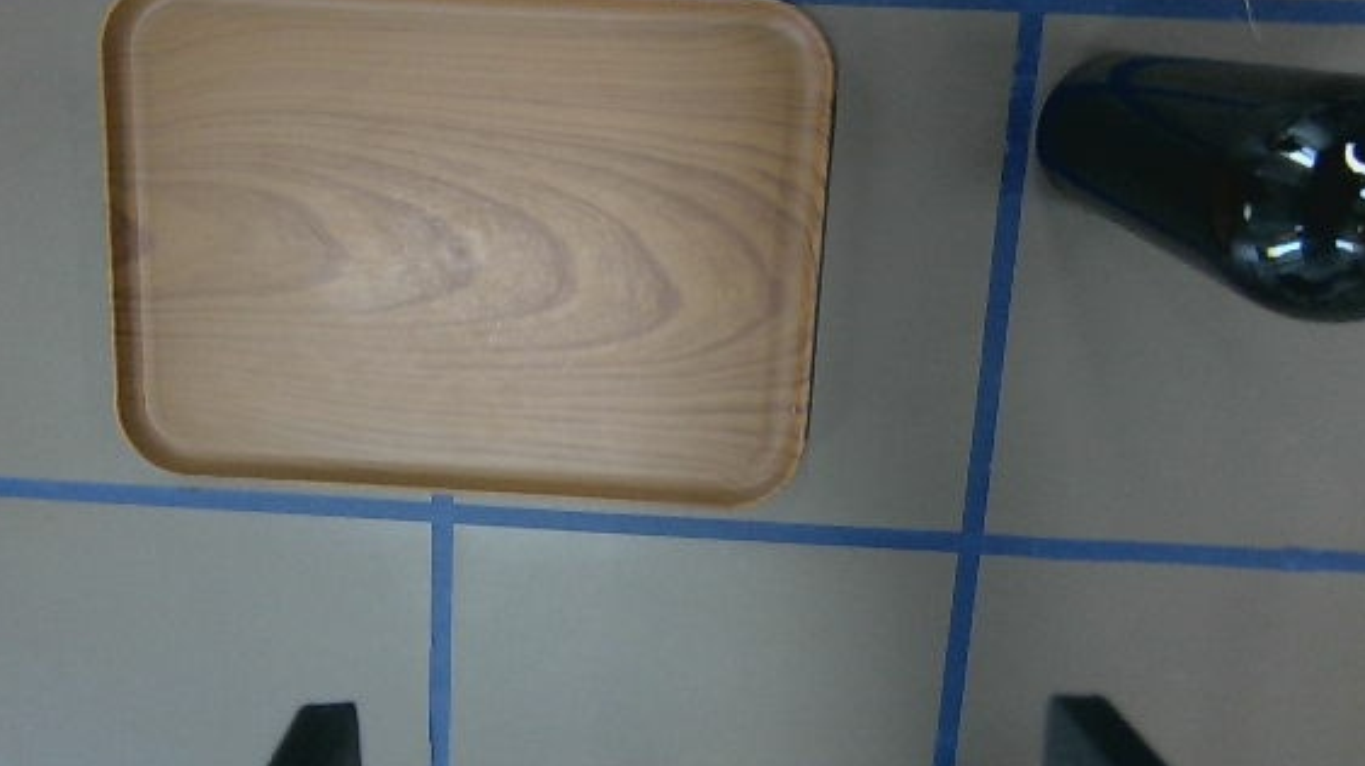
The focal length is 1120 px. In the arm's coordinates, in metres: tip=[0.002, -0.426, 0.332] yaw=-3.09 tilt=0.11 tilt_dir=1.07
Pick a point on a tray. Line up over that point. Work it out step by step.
Tray: pixel (486, 238)
Where the gripper would land: (681, 302)
Gap right in the picture ~ -0.086 m
Gap up in the picture ~ 0.028 m
Picture right, in the arm's axes = (cos(yaw), sin(yaw)) = (cos(-3.09), sin(-3.09)) = (-0.999, -0.052)
Picture up, in the arm's axes = (-sin(yaw), cos(yaw)) = (0.052, -0.999)
Move = gap right * picture right + gap up * picture up = -0.086 * (-0.999, -0.052) + 0.028 * (0.052, -0.999) = (0.087, -0.024) m
Goal = tip + move = (0.002, -0.426) + (0.087, -0.024) = (0.089, -0.450) m
Distance to move = sqrt(0.087**2 + (-0.024)**2) = 0.090 m
Lined up to begin with (within 0.02 m)? 0.090 >= 0.02, so no
